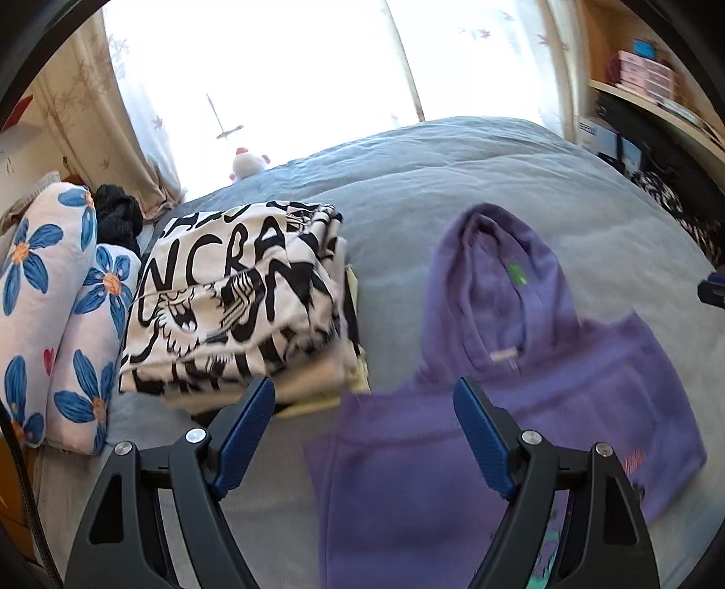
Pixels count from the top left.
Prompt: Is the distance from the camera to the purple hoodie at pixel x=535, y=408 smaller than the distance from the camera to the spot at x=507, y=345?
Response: Yes

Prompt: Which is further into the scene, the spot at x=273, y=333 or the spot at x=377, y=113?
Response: The spot at x=377, y=113

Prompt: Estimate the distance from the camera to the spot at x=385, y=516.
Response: 22.4 cm

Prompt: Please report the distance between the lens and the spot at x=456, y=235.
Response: 39.7 cm

